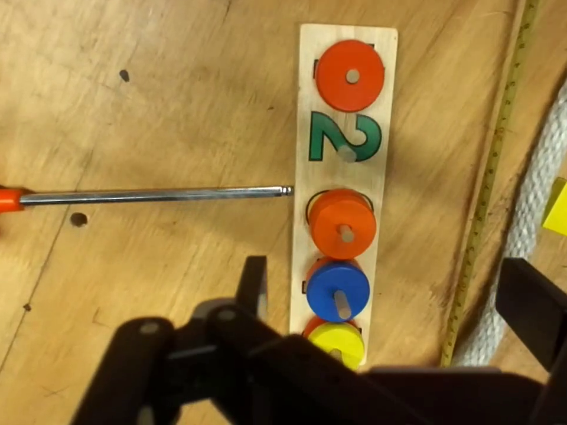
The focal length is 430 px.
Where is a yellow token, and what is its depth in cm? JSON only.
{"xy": [348, 342], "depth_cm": 27.7}
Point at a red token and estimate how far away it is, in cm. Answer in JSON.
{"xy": [350, 91], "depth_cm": 22.9}
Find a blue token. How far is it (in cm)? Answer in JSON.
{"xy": [328, 289], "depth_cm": 25.7}
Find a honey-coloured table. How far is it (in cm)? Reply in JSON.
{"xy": [189, 136], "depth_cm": 24.9}
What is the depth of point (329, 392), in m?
0.08
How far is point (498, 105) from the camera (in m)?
0.26
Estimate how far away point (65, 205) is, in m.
0.25
